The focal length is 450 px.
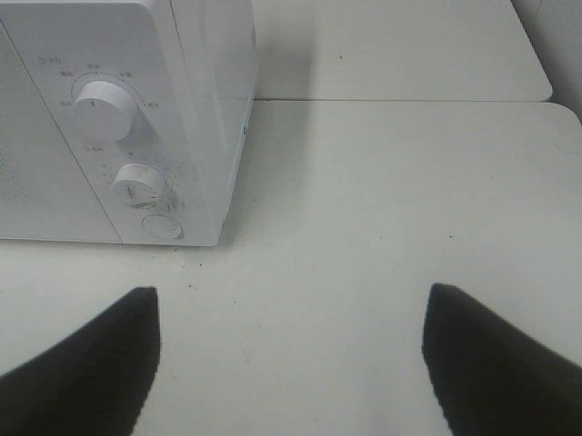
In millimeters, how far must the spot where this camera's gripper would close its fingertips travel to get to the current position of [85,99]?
225

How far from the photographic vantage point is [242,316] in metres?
0.40

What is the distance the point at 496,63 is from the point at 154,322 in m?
0.64

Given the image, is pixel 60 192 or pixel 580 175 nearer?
pixel 60 192

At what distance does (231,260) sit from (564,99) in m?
0.48

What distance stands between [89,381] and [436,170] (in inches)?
18.44

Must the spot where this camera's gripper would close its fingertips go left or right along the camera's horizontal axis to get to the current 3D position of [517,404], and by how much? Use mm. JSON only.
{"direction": "right", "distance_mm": 39}

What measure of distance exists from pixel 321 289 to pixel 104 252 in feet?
0.71

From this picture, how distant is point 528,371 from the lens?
0.255 ft

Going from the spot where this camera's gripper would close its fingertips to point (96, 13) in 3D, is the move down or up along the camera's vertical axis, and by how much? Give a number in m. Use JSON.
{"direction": "up", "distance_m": 0.136}

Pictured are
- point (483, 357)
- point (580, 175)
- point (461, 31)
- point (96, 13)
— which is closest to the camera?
point (483, 357)

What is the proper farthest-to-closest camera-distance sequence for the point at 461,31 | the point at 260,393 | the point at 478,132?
1. the point at 461,31
2. the point at 478,132
3. the point at 260,393

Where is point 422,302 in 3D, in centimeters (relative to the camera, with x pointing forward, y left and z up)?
(39.7, -11.5, -8.9)

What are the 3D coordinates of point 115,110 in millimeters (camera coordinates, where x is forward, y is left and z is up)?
(288, 111, 57)

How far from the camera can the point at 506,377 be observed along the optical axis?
8.2 cm

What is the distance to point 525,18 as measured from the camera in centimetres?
71.1

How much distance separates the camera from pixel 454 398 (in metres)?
0.10

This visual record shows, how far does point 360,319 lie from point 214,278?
138 mm

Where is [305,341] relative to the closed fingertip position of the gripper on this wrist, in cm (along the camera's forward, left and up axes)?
(25.8, -1.2, -8.6)

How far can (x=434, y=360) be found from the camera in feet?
0.38

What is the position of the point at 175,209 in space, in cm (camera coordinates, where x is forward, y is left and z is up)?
(38.6, 9.7, -0.8)

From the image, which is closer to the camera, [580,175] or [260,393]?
[260,393]

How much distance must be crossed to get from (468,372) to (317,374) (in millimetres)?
282

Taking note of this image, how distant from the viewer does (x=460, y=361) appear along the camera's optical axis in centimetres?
10.0

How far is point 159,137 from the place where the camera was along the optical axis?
0.32m

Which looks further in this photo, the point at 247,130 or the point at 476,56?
the point at 476,56

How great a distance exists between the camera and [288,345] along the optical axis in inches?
14.82
